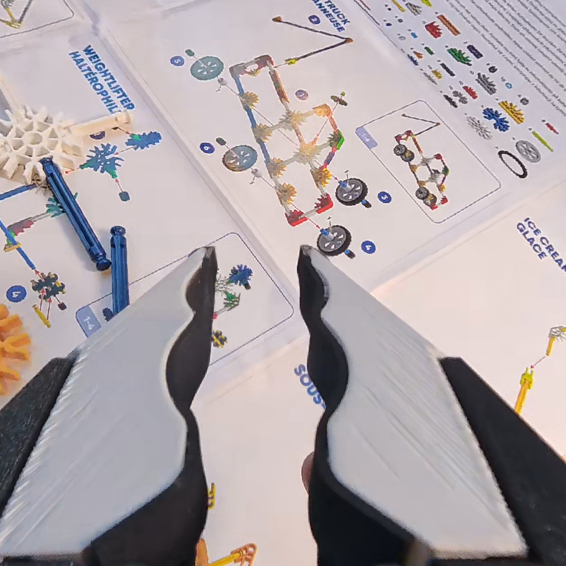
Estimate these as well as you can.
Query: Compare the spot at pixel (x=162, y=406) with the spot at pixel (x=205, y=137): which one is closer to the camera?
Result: The spot at pixel (x=162, y=406)
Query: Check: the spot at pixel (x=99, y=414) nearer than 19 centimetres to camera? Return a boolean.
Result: True
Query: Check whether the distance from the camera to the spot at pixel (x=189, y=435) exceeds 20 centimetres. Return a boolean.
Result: False
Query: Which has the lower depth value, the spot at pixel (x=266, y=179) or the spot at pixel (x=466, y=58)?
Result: The spot at pixel (x=266, y=179)
